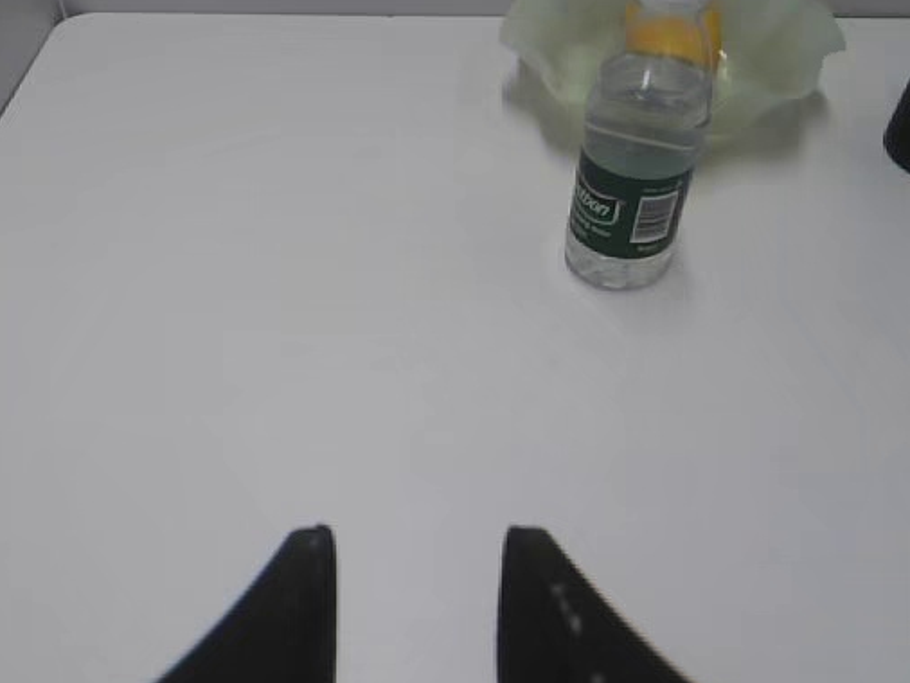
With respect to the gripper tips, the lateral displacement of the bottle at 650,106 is 112 mm to the right.
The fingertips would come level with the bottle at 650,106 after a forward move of 323 mm.
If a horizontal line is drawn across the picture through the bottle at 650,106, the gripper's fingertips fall below it.
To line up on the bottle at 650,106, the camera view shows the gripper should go up.
